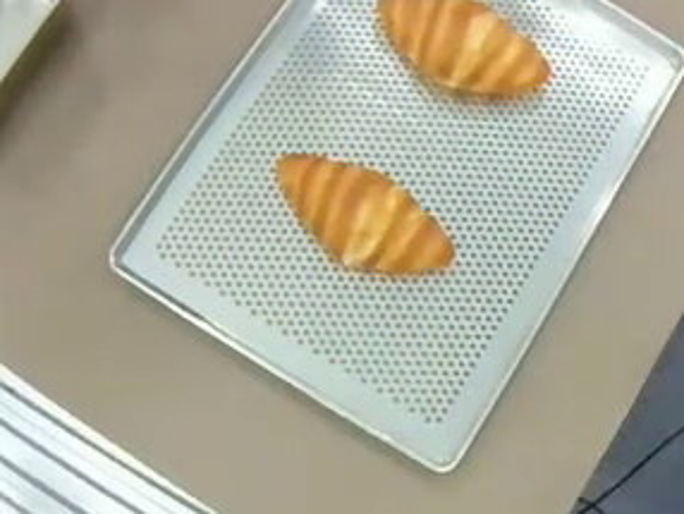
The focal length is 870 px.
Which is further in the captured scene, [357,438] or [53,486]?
[53,486]

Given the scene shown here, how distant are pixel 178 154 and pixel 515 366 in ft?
1.006

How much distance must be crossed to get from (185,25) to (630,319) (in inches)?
17.08

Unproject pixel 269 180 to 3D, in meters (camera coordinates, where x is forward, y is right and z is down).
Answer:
(0.672, -0.057, -0.060)

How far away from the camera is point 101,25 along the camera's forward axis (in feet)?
2.308

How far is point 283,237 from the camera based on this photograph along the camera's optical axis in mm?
663

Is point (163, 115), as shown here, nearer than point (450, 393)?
No

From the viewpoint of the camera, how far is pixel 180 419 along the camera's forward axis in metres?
0.636

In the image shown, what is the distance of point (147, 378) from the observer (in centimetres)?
64.2

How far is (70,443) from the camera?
2.519 ft

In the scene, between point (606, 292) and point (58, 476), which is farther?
point (58, 476)

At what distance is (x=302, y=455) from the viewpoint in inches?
24.82

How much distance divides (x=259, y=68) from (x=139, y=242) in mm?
169

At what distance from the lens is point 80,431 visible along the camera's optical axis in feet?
2.527

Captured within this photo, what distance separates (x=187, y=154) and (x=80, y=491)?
0.329 m

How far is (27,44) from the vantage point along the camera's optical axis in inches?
25.08

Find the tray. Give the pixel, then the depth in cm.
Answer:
[446,331], 64.6 cm

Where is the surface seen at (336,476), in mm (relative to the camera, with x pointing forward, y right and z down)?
(627, -6, 162)
